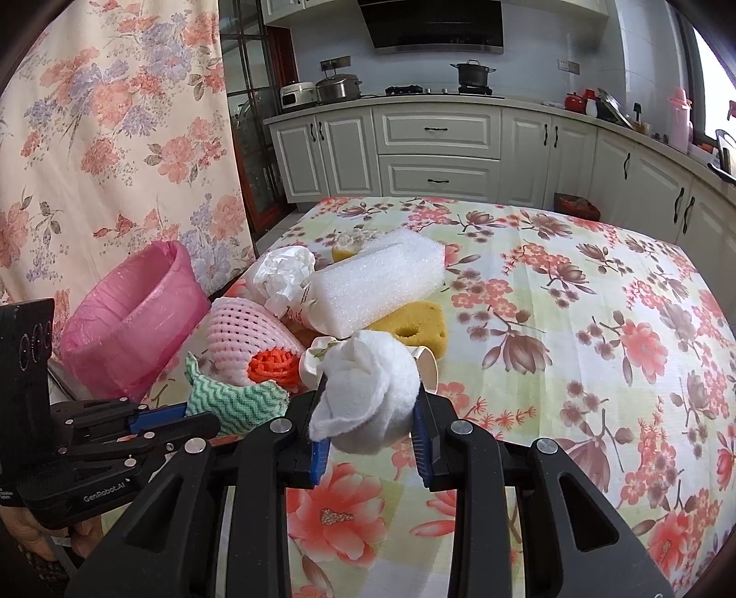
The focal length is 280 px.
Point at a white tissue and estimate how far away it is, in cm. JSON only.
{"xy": [369, 397], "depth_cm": 8.4}
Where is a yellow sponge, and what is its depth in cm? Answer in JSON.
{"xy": [417, 322], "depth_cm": 22.6}
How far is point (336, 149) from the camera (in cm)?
160.2
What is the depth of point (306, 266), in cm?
24.2
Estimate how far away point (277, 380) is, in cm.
19.3
